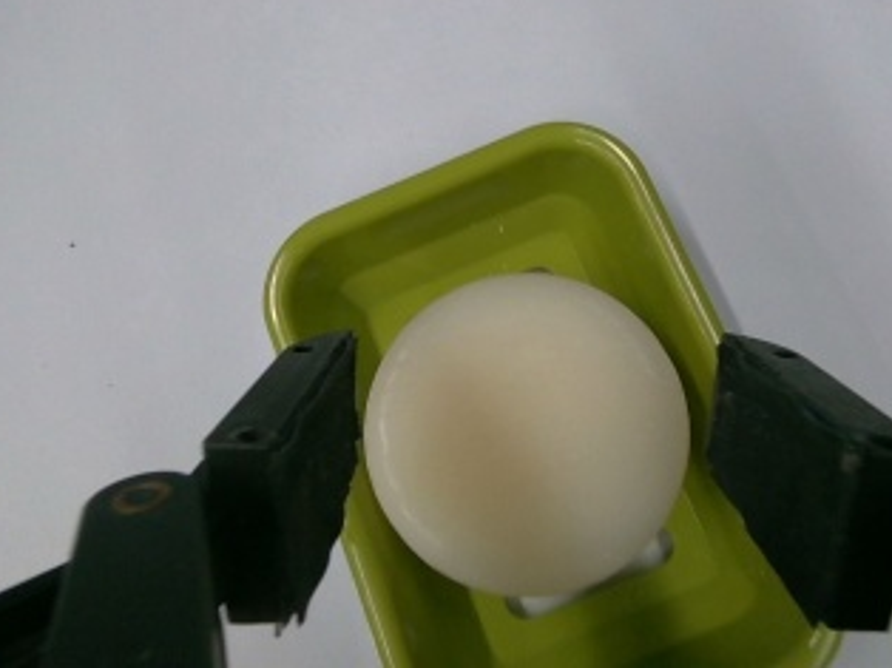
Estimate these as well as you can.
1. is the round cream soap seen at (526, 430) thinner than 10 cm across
Yes.
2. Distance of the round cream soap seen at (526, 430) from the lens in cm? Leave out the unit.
9.5
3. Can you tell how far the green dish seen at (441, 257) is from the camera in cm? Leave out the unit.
16.0
